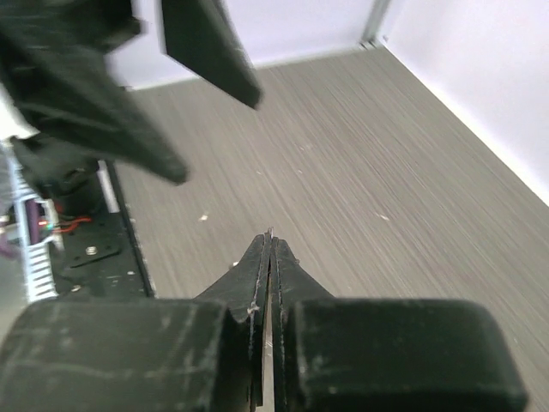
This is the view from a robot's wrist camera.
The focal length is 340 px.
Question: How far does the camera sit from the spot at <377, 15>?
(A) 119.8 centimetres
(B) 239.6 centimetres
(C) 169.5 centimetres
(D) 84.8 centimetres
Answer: D

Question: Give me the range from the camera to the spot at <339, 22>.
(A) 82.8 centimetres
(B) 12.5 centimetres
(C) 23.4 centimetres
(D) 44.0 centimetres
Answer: A

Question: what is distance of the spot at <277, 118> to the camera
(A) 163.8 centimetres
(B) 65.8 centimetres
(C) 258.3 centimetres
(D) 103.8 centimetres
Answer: B

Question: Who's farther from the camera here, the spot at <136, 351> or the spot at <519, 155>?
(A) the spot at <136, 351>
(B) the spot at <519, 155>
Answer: B

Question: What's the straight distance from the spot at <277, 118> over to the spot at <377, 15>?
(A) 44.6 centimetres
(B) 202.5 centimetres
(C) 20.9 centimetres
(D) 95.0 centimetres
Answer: A

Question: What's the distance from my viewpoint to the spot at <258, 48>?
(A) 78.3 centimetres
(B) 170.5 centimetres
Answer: A

